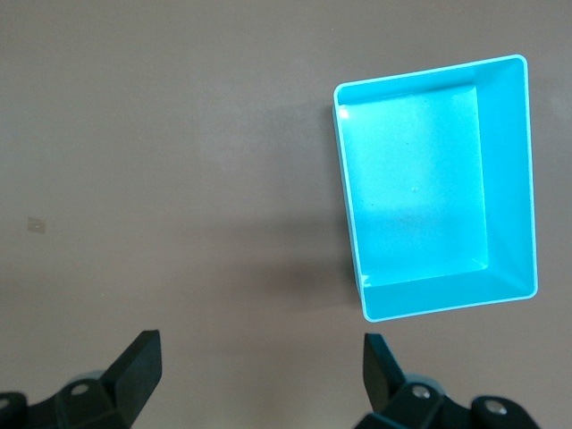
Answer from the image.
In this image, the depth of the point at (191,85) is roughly 53cm.
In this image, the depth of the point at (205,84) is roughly 53cm.
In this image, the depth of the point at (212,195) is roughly 55cm.
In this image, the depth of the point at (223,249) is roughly 56cm.
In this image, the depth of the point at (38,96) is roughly 53cm.
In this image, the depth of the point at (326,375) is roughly 60cm.
